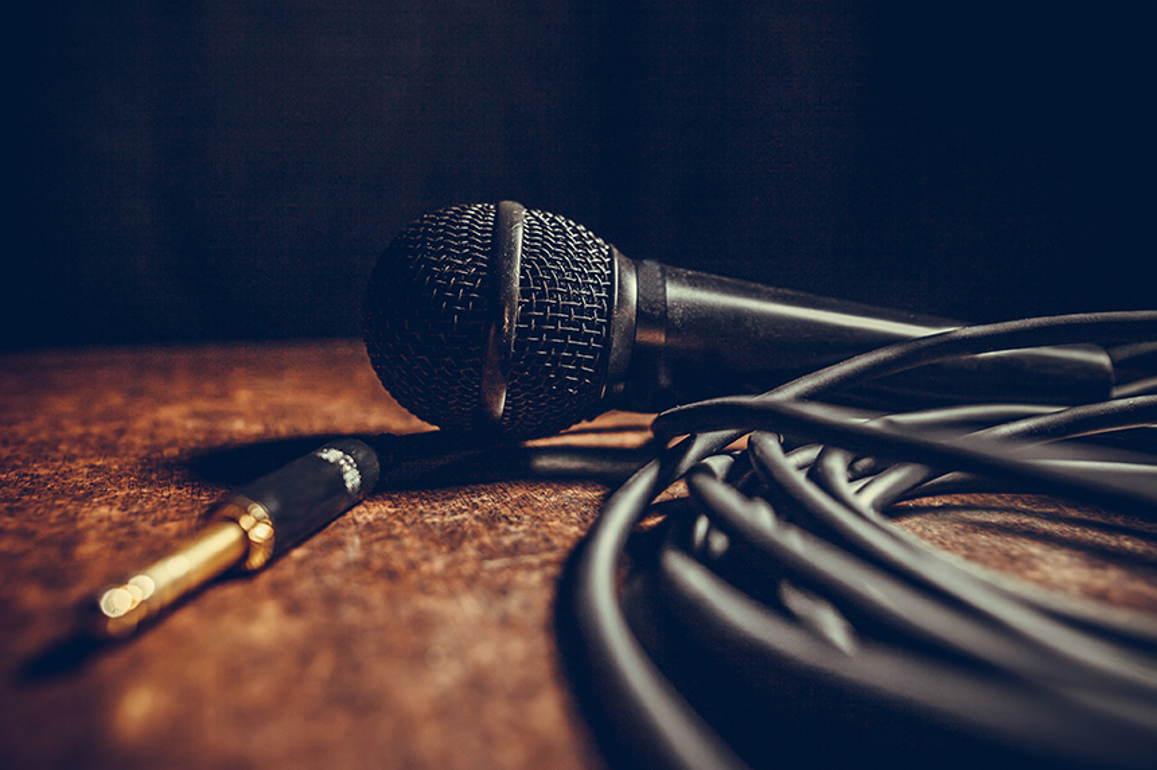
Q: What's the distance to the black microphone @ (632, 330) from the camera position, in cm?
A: 16.0 cm.
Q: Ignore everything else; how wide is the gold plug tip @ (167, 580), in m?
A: Around 0.006 m, I'd say.
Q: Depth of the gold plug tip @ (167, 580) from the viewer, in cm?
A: I'd estimate 9.3 cm.
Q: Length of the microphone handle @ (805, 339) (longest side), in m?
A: Estimated 0.125 m.
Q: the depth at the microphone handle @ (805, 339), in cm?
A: Around 17.3 cm.
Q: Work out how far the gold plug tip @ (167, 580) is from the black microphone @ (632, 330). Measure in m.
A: About 0.104 m, straight-line.
